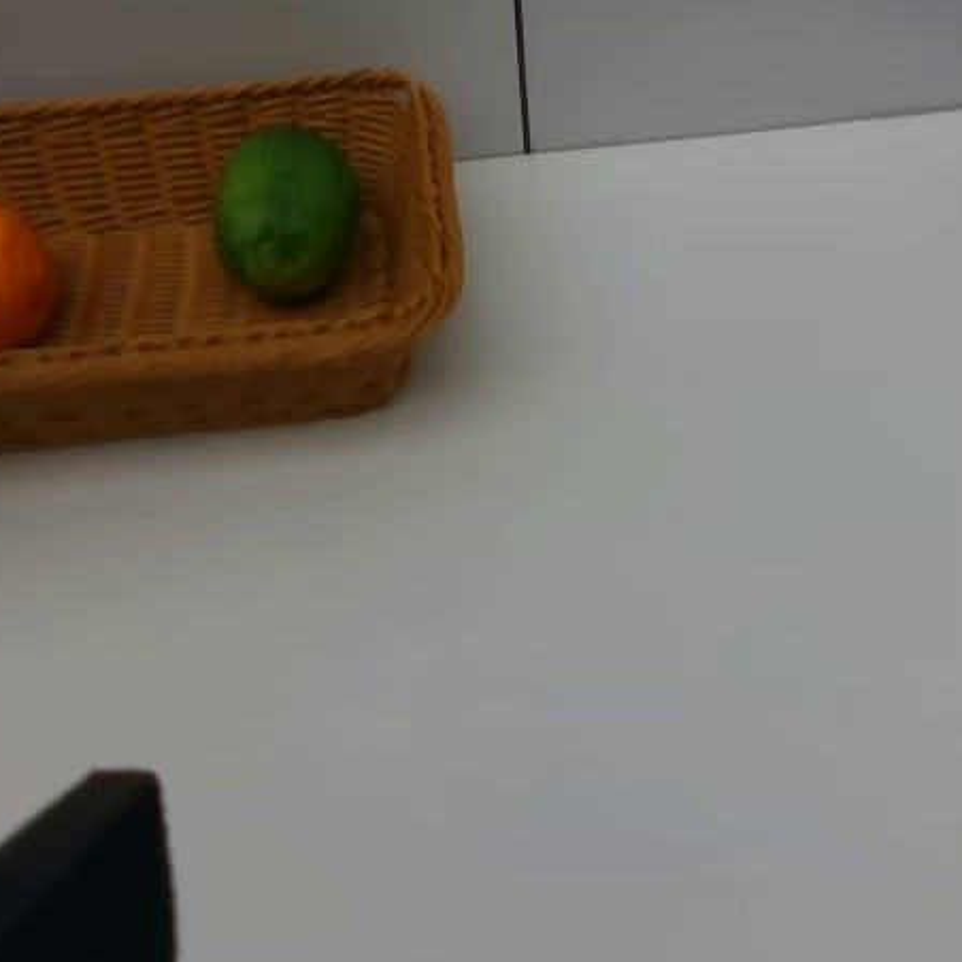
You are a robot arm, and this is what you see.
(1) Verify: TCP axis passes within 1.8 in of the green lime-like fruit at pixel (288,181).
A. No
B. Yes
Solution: A
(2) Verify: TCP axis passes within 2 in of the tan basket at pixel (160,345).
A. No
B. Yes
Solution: A
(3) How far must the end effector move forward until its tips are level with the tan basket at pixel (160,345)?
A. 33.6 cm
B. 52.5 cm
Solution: A
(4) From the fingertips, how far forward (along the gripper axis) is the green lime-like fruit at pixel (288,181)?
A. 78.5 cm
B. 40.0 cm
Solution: B
